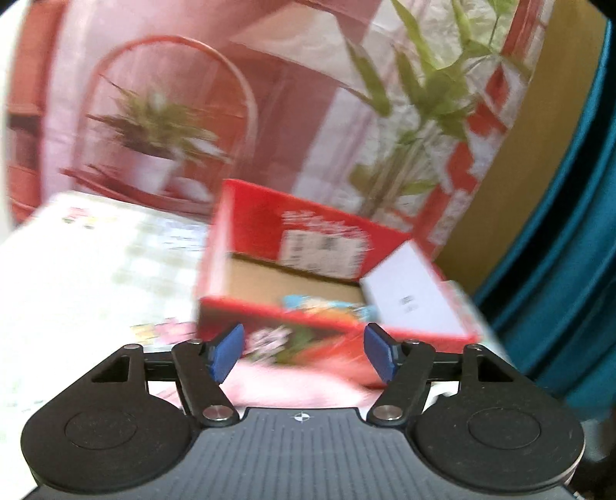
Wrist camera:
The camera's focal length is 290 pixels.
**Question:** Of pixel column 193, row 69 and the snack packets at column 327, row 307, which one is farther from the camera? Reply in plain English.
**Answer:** Pixel column 193, row 69 lies farther out.

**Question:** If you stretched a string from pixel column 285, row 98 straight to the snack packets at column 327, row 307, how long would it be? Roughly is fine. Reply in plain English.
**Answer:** About 38 cm, straight-line.

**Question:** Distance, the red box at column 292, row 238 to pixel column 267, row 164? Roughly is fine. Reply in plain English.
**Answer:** That's roughly 21 cm.

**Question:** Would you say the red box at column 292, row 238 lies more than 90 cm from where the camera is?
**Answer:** No

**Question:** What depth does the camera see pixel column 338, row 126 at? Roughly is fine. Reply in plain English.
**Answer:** Close to 50 cm.

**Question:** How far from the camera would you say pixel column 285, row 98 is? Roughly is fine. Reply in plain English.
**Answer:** That's 47 cm.

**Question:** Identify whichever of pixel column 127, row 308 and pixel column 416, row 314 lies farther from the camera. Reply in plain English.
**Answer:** Pixel column 416, row 314.

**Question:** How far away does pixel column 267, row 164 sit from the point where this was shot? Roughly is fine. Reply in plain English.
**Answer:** About 55 cm from the camera.

